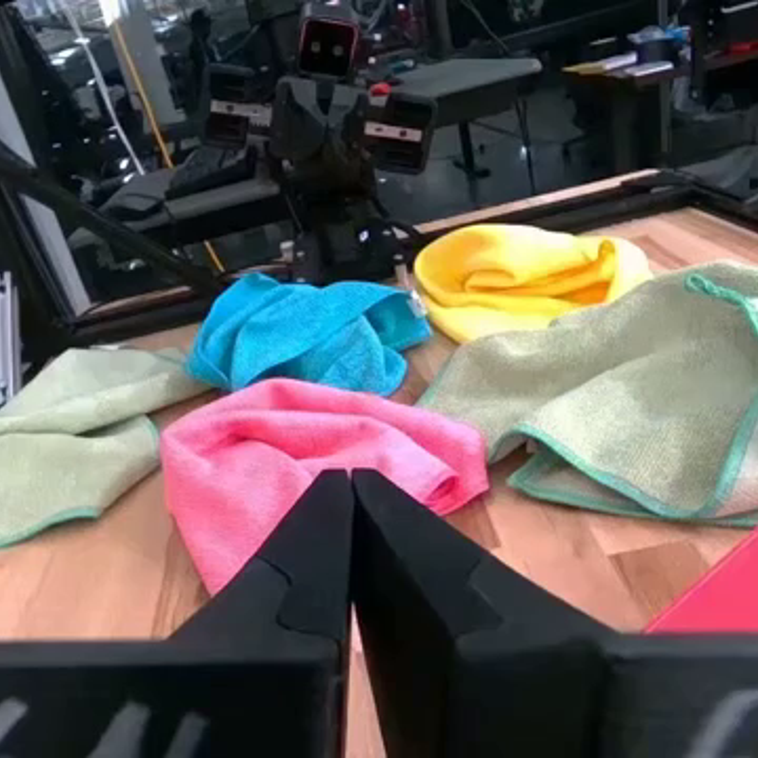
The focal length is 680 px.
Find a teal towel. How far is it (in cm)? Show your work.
Position in the image: (323, 335)
Edge pixels: (201, 331), (427, 337)
Size in pixels = sqrt((427 - 201)**2 + (337 - 331)**2) = 226 px
True size ~ 18.8 cm
Depth = focal length * true size / size in pixels = 680 * 18.8 / 226 = 56.6 cm
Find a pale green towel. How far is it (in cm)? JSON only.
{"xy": [691, 390], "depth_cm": 37.5}
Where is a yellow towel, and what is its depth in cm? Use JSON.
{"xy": [504, 276], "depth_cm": 56.3}
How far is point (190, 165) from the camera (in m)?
1.265
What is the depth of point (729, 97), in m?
2.516
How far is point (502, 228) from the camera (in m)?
0.586
